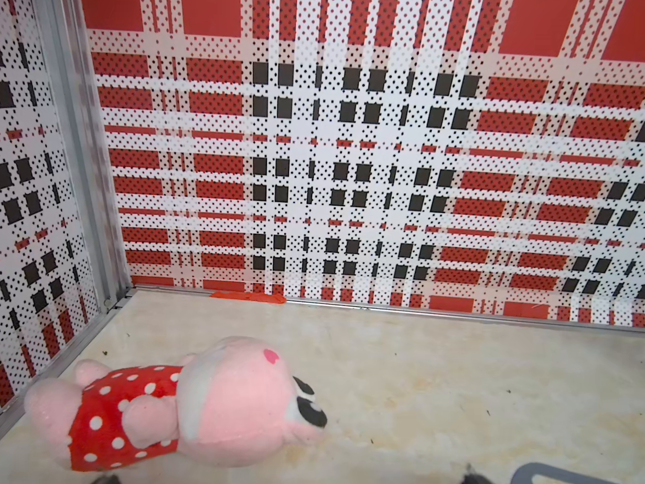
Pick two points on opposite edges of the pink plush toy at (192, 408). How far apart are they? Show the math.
Actual size: about 20.6 cm
Opposite edges: (39, 432), (312, 390)
Size in the image = sqrt((312 - 39)^2 + (432 - 390)^2) = 276 px
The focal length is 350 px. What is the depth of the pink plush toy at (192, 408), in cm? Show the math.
Depth = focal length * actual size / size in the image = 350 * 20.6 / 276 = 26.1 cm
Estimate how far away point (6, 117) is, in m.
0.358
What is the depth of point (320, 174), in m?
0.485
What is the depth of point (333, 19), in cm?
40.1
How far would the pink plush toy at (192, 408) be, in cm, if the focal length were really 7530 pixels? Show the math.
Depth = focal length * actual size / size in the image = 7530 * 20.6 / 276 = 562.0 cm
